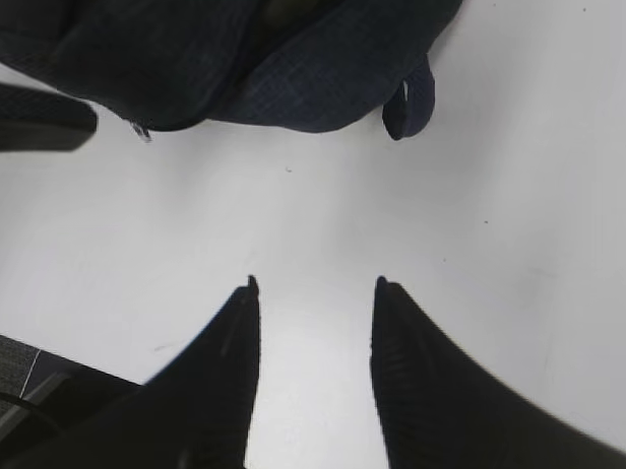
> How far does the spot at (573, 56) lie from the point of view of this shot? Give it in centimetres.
28.8
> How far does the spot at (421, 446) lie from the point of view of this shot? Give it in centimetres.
7.8
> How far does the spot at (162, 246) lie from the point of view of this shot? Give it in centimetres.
29.6
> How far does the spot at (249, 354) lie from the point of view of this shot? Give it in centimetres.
10.5
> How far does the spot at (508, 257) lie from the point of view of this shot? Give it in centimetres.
28.0
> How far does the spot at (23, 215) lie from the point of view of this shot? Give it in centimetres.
30.3
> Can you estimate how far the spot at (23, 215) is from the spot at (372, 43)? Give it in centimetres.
23.8
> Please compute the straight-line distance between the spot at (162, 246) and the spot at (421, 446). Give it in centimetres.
24.3
